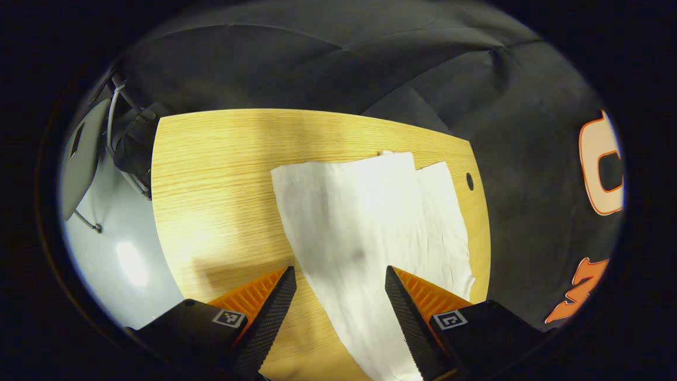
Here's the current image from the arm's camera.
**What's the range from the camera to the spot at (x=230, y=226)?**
15 centimeters

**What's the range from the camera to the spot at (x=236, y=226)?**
15 centimeters

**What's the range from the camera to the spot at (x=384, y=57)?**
37 centimeters

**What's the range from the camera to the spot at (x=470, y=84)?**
36 centimeters

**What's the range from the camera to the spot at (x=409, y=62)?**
37 centimeters

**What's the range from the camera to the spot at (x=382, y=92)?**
51 centimeters

